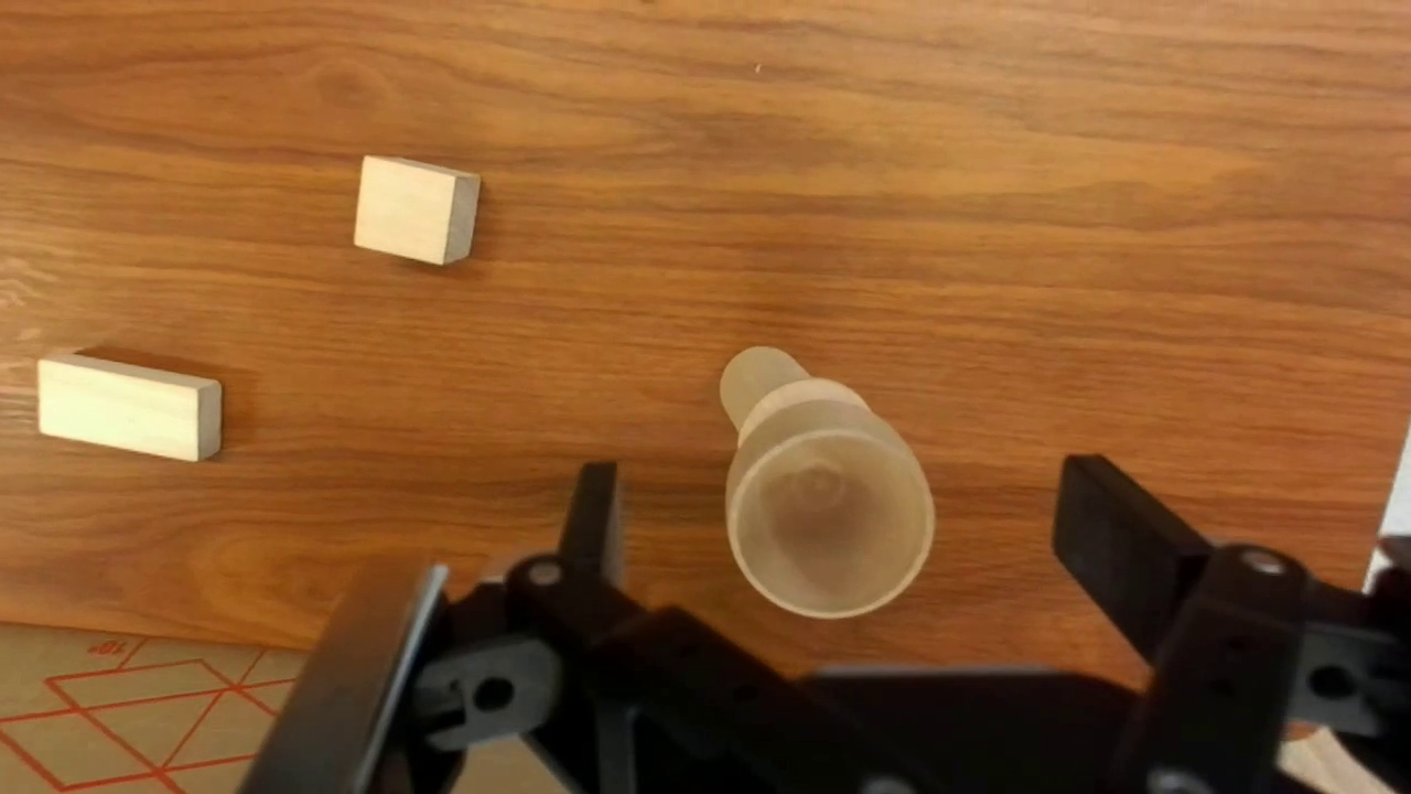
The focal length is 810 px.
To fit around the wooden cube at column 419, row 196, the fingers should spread 3.7 centimeters.
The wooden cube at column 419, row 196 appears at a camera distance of 26.3 centimeters.
